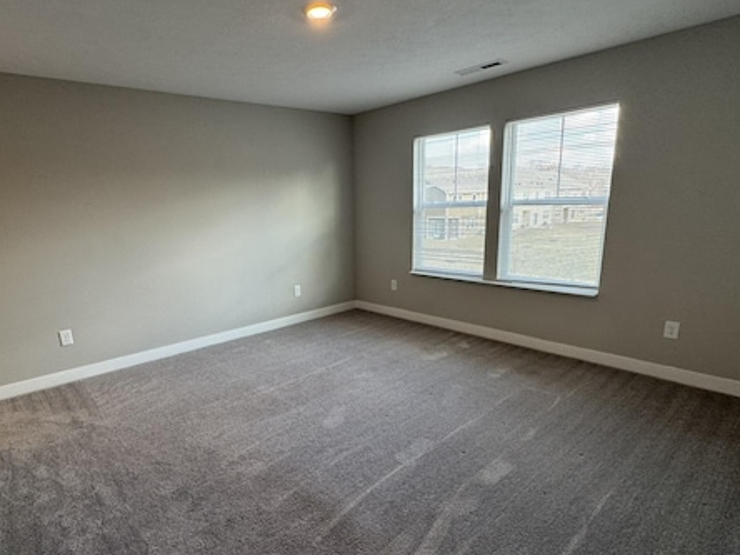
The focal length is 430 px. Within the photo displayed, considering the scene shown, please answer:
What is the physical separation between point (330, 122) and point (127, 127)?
225 cm

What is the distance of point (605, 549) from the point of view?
1.73 metres

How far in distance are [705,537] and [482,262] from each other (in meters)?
2.78

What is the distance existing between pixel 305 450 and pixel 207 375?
56.3 inches

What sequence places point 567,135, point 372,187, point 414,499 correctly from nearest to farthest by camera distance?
point 414,499
point 567,135
point 372,187

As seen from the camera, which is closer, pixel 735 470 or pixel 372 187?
pixel 735 470

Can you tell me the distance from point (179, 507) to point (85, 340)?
2.16 metres

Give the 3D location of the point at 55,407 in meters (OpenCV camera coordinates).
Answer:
(-2.29, 0.95, 2.79)

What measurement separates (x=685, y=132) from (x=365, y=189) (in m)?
2.99

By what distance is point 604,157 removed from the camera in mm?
3486

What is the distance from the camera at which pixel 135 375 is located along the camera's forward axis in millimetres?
3346

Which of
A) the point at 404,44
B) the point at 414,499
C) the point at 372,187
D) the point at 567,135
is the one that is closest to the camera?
the point at 414,499

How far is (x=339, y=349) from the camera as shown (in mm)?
4000

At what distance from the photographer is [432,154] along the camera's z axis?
4.62 meters

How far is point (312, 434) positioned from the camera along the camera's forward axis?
2514 mm

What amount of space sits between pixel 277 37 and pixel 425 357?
2.66m

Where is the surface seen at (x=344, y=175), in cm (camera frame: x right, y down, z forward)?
(-35, -120, 520)

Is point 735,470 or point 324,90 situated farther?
point 324,90

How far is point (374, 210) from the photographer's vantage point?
203 inches

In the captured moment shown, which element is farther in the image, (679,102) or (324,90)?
(324,90)

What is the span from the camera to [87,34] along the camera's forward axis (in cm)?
232

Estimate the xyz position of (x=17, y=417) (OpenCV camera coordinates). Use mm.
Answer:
(-2454, 974, 2640)

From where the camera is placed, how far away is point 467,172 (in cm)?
434
